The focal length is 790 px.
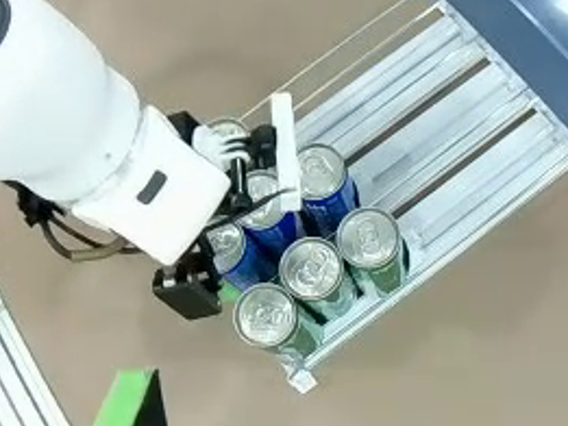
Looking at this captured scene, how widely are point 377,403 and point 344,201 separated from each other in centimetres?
20.3

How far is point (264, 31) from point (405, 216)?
10.71 inches

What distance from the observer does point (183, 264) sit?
1.795ft

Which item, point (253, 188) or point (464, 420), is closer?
point (253, 188)

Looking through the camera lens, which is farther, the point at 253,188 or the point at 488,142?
the point at 488,142

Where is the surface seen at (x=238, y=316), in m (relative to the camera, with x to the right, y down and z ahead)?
(-0.038, 0.084, 0.634)

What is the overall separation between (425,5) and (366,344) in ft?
1.232

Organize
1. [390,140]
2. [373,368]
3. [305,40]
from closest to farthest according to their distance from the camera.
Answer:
[373,368]
[390,140]
[305,40]

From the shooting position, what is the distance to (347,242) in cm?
63.1

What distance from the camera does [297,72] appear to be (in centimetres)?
84.4

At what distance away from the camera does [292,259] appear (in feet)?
2.083

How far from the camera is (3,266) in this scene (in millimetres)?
853

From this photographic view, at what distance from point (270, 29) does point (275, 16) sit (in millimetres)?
17

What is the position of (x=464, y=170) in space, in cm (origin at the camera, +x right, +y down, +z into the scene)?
(17.9, -4.2, 76.5)

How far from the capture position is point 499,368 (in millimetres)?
711

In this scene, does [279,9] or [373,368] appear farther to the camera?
[279,9]

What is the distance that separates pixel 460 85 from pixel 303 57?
0.175m

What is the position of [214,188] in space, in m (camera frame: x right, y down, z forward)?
(-0.041, -0.015, 0.463)

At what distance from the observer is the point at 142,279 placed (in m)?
0.813

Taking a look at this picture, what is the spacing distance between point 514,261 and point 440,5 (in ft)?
0.974

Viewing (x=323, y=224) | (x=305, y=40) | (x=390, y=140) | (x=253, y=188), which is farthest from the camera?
(x=305, y=40)

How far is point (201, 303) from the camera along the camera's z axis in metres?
0.590

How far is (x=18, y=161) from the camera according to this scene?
1.296 feet
